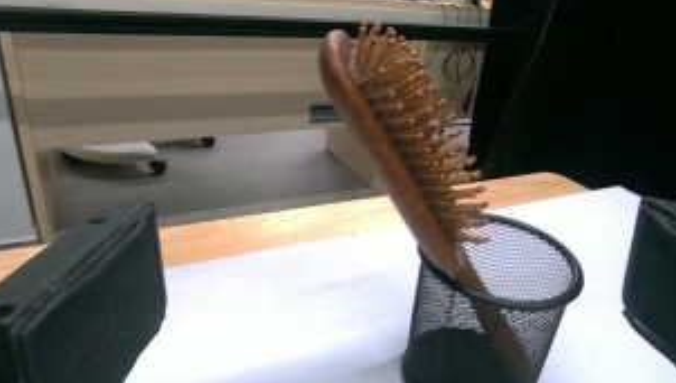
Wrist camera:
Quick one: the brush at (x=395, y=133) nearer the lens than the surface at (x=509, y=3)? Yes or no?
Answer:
yes
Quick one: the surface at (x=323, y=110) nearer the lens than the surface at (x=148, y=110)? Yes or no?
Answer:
no
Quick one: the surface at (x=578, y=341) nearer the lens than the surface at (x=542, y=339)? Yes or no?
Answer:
no
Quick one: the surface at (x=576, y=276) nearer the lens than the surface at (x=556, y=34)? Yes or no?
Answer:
yes
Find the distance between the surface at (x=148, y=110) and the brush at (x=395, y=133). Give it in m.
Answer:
1.293
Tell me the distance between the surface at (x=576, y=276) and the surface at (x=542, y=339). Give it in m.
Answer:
0.038
